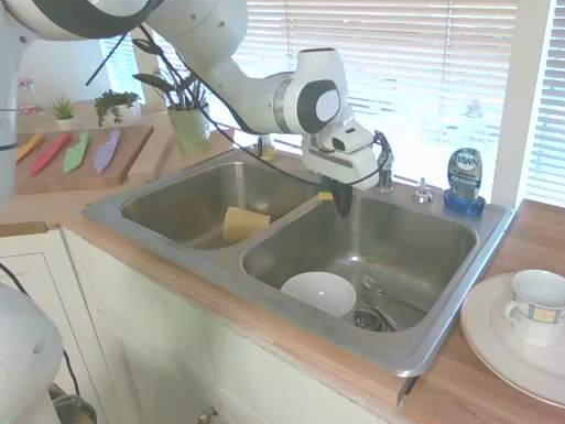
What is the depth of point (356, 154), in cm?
77.1
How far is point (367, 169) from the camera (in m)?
0.78
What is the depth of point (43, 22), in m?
0.36
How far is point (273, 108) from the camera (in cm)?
69.7
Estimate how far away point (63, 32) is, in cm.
37.1
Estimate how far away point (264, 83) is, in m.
0.72
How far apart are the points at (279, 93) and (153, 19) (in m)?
0.25
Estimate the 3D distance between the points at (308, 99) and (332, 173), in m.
0.21
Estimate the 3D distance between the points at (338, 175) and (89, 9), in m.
0.55
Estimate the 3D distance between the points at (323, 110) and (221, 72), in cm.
16.6
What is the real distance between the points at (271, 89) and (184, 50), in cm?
19.2
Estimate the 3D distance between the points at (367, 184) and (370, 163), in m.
0.04
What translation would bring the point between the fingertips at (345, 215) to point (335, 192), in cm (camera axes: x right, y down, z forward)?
-2.1, -4.9, -2.8
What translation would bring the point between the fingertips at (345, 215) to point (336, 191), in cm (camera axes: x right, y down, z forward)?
-1.9, -5.1, -3.3
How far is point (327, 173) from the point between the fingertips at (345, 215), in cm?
10.5
